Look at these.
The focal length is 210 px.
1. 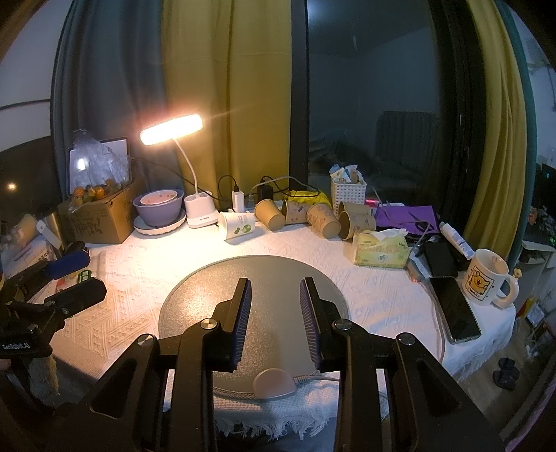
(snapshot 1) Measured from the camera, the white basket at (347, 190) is 23 inches away.
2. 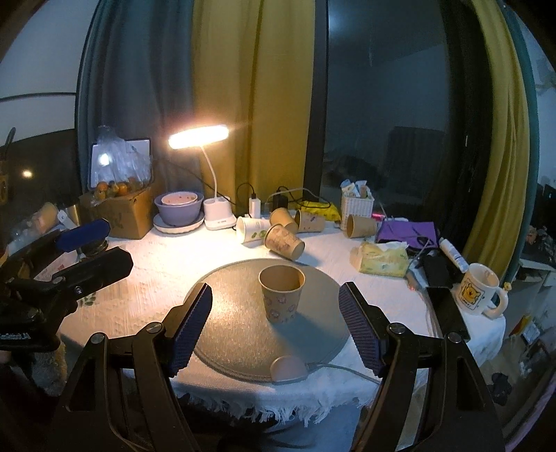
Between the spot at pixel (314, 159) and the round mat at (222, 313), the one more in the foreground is the round mat at (222, 313).
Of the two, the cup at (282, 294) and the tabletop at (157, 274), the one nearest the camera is the cup.
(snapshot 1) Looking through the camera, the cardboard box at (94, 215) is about 17 inches away.
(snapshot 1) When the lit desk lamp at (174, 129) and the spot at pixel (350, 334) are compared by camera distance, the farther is the lit desk lamp at (174, 129).
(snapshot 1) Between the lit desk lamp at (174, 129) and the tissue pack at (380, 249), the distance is 21 inches.
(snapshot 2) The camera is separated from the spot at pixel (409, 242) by 21 inches.
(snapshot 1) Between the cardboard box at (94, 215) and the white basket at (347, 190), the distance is 29 inches.
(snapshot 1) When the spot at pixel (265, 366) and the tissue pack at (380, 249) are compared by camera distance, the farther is the tissue pack at (380, 249).
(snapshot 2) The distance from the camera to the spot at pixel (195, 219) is 26 inches.
